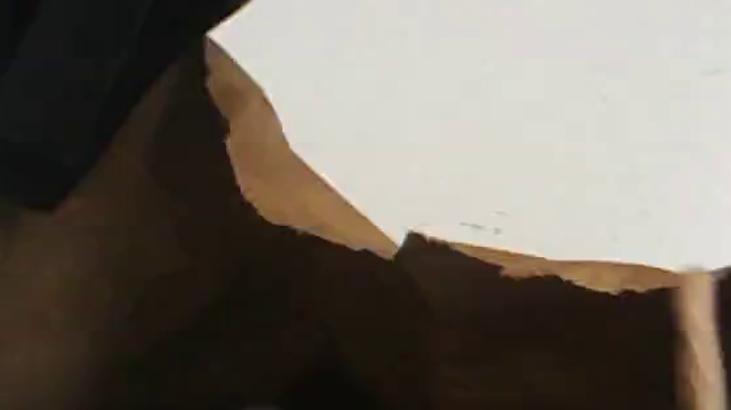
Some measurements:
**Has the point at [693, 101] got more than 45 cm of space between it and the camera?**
Yes

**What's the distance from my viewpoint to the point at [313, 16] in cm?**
70.3 cm

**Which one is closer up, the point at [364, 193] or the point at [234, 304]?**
The point at [234, 304]

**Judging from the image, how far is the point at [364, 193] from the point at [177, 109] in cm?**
33.7 cm

